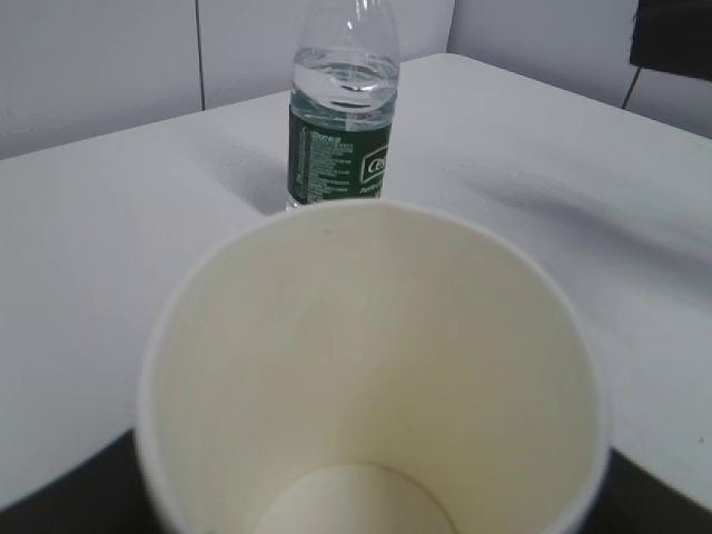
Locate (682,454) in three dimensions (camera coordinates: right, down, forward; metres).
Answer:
(0.136, 0.085, 0.229)

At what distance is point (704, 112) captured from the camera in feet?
1.924

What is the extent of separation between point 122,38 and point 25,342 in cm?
26.0

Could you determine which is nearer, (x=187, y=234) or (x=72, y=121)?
(x=187, y=234)

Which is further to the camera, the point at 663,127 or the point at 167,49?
the point at 663,127

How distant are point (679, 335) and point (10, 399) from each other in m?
0.316

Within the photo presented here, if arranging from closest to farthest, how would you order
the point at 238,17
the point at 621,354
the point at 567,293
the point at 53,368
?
the point at 53,368 < the point at 621,354 < the point at 567,293 < the point at 238,17

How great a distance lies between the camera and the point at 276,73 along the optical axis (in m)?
0.529

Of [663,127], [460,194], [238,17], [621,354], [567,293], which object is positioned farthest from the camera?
[663,127]

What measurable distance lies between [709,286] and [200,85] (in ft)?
1.343

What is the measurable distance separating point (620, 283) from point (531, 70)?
1.452ft

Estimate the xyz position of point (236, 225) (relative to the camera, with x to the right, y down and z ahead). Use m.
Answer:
(-0.072, -0.014, 0.327)

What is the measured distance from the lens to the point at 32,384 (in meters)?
0.218

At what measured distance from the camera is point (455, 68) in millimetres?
666

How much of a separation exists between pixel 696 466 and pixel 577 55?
544mm

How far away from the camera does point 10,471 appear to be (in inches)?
7.40

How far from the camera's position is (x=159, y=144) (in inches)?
15.85

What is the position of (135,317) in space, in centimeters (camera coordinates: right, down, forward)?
(-10.2, 3.2, 25.5)

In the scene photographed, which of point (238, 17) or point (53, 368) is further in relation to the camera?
point (238, 17)

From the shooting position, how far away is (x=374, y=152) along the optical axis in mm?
288

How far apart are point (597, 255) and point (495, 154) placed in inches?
5.82

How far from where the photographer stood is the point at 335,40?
0.859 ft

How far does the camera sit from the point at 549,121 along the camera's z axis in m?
0.550
